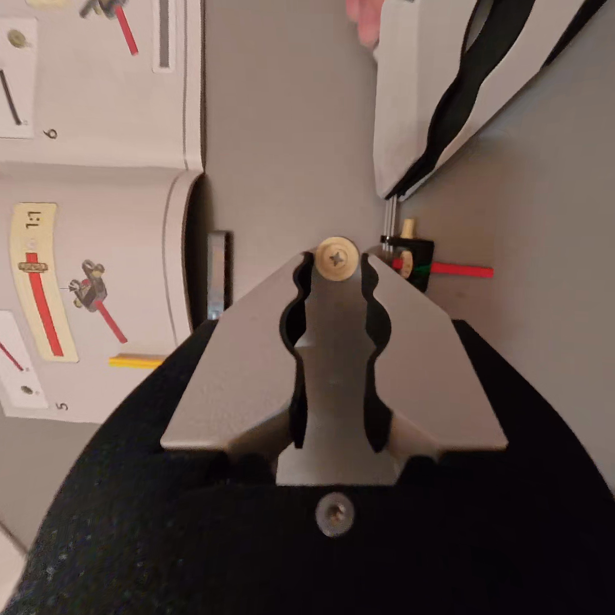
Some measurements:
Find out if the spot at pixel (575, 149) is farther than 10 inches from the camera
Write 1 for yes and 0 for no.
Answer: 0
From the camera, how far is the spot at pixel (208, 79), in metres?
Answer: 0.15 metres
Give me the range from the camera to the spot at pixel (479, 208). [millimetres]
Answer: 141 millimetres
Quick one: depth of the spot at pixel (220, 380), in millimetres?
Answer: 80 millimetres
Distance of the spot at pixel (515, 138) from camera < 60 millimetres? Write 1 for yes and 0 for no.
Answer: 0
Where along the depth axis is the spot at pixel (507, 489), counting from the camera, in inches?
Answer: 2 inches
